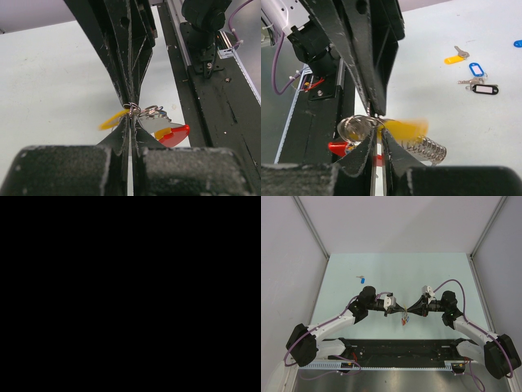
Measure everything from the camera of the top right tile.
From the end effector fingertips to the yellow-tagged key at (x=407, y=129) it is 0.033 m.
